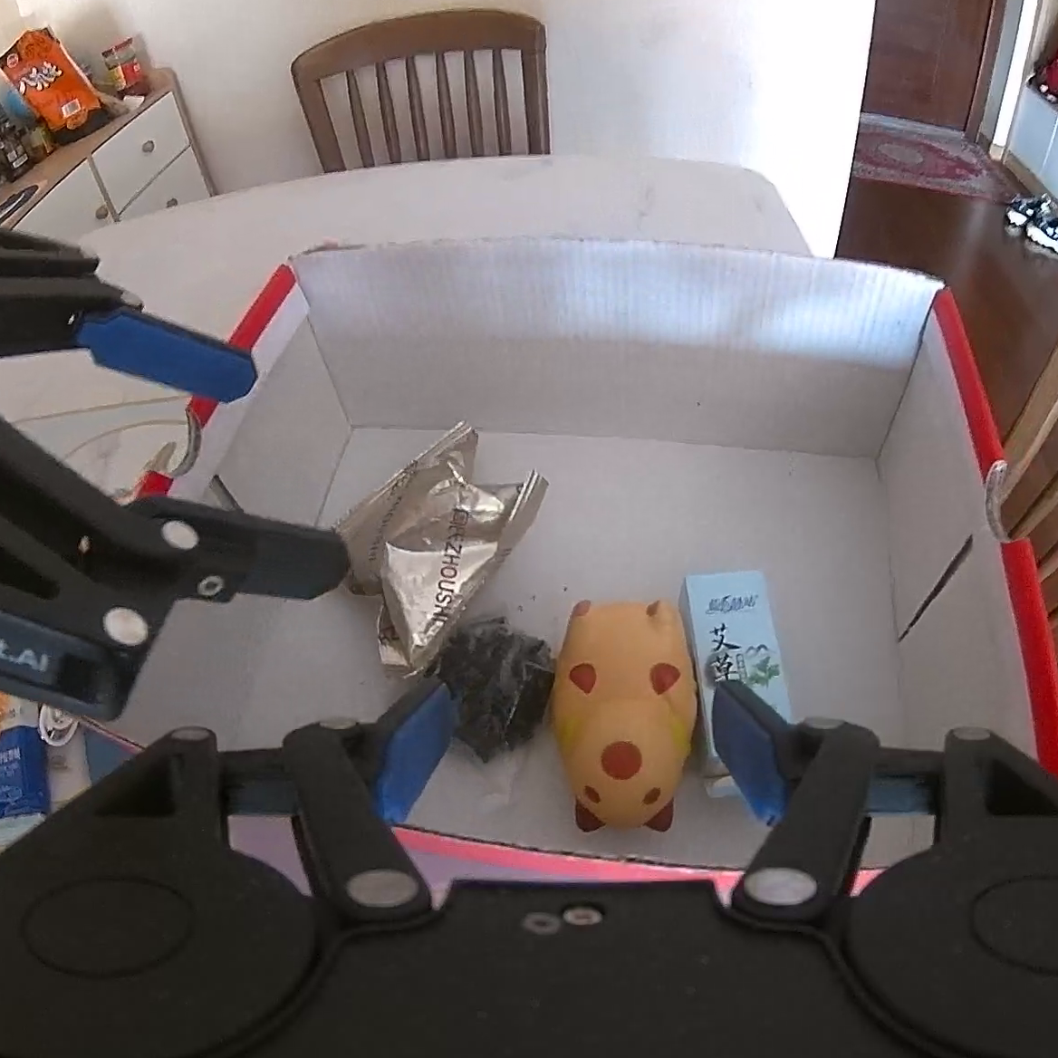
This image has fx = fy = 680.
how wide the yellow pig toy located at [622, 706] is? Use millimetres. 47 millimetres
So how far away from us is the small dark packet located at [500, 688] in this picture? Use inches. 9.2 inches
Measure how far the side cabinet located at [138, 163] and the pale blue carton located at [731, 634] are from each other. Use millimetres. 1287 millimetres
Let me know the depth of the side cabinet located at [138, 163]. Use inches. 34.8 inches
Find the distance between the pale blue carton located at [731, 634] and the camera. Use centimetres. 23.3 centimetres
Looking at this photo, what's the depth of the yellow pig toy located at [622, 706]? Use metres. 0.204 metres
